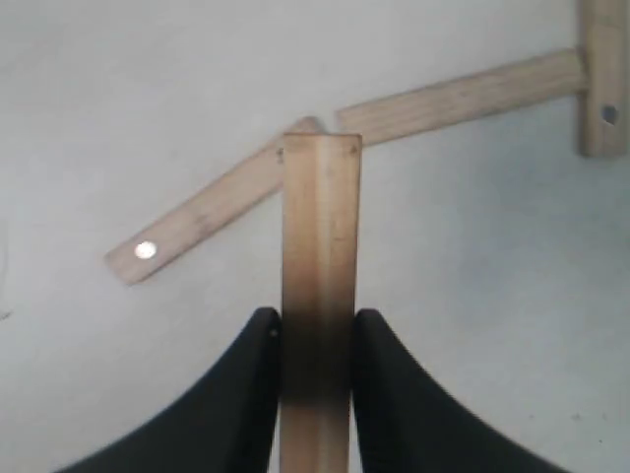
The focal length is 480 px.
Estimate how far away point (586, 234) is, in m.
0.226
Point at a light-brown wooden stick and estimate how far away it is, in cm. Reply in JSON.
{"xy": [322, 163], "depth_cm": 10.1}
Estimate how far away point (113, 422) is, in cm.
22.2
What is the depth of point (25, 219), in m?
0.210
